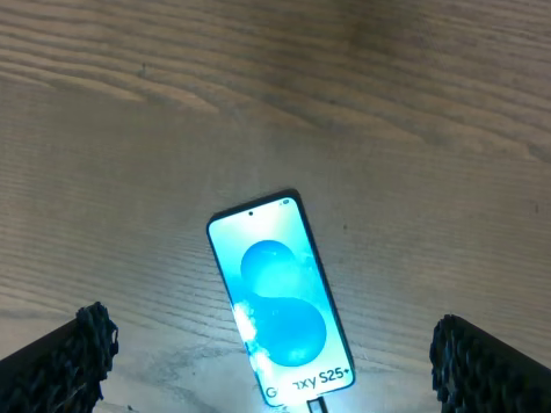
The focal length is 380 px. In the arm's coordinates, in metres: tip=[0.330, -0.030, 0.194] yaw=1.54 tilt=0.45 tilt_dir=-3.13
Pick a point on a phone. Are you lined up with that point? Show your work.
Phone: pixel (265, 251)
Spot straight below the gripper: (276, 245)
Gap right in the picture ≈ -0.008 m
Gap up in the picture ≈ -0.004 m
Picture right, in the arm's axes = (cos(yaw), sin(yaw)) = (cos(1.54), sin(1.54)) = (0.031, 1.000)
Picture up, in the arm's axes = (-sin(yaw), cos(yaw)) = (-1.000, 0.031)
Move = gap right * picture right + gap up * picture up = -0.008 * (0.031, 1.000) + (-0.004) * (-1.000, 0.031) = (0.004, -0.008) m
New position = tip + move = (0.330, -0.030) + (0.004, -0.008) = (0.334, -0.038) m
Distance to move = sqrt(0.004^2 + (-0.008)^2) = 0.009 m
Lined up (within 0.02 m)? 0.009 < 0.02, so yes
